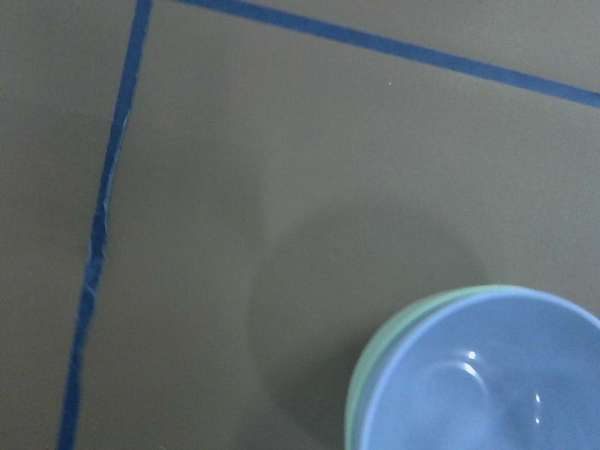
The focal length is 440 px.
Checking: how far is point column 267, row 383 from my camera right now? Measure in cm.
Roughly 26.3 cm from the viewpoint.
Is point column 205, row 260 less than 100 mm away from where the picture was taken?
no
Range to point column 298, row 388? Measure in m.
0.265 m, roughly.
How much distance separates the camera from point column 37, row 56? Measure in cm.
Somewhere near 25.0 cm.
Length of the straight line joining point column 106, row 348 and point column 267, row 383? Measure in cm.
Approximately 9.7 cm.
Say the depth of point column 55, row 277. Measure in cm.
That's 25.0 cm.
